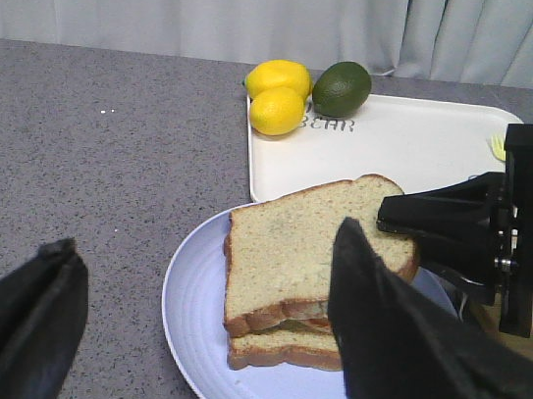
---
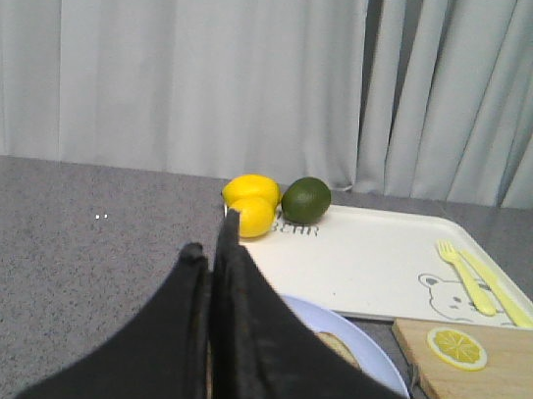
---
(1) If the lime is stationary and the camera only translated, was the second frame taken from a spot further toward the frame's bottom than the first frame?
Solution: no
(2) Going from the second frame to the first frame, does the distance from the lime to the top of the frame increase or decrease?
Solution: decrease
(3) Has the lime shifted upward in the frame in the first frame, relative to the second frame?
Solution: yes
